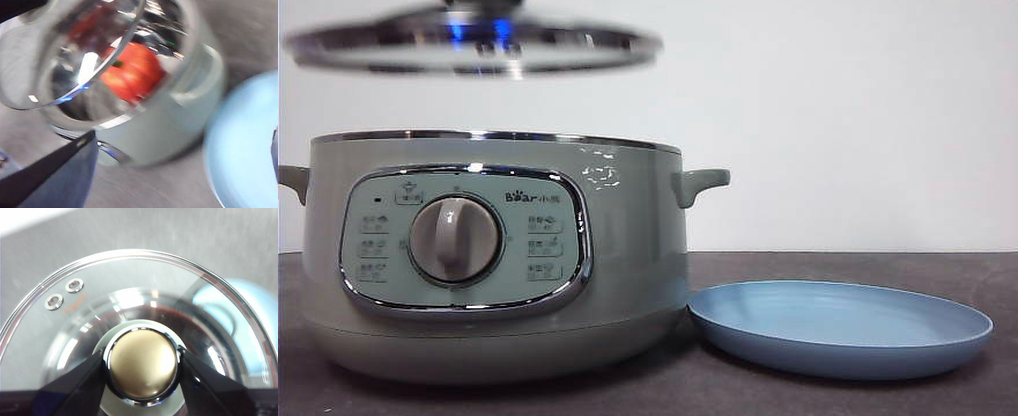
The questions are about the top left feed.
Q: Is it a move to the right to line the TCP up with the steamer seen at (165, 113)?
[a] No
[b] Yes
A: [a] No
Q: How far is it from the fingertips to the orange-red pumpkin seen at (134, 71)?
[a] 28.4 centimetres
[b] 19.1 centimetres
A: [a] 28.4 centimetres
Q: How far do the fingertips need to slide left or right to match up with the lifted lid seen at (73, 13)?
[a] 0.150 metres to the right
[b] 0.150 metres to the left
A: [b] 0.150 metres to the left
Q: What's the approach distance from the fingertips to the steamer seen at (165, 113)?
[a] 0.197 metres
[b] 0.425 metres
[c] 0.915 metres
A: [a] 0.197 metres
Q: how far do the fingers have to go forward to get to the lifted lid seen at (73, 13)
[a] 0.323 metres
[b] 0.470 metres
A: [a] 0.323 metres
